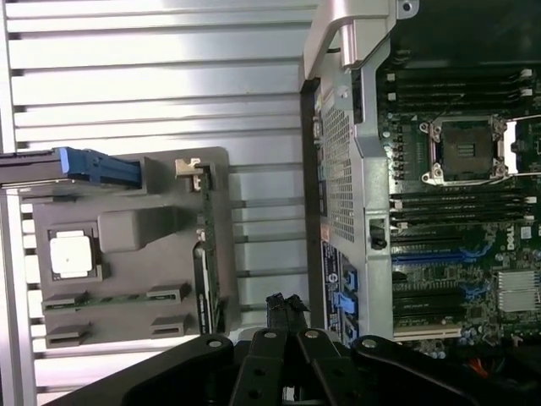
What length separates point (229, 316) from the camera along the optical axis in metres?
0.354

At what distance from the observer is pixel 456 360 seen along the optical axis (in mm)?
356

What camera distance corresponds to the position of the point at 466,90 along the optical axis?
0.360 metres

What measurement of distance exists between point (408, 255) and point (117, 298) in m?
0.322

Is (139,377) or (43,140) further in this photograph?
(43,140)

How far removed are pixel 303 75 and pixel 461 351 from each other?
0.341 metres

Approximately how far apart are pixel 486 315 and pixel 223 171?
33.6cm

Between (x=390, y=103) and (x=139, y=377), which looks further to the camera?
(x=390, y=103)

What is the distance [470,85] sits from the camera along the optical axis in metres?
0.360

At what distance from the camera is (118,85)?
0.372 meters

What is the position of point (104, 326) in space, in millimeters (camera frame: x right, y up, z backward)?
(-184, -134, -368)

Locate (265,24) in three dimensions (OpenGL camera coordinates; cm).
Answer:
(-0.5, 20.5, -37.3)

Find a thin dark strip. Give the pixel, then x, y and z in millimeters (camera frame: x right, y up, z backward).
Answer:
(199,283), at (-63, -69, -298)

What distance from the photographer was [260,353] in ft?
0.314

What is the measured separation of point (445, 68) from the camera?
0.358 meters

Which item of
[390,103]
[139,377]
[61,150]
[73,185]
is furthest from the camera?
[390,103]

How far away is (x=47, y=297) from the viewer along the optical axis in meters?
0.366

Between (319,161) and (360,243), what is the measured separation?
143 millimetres
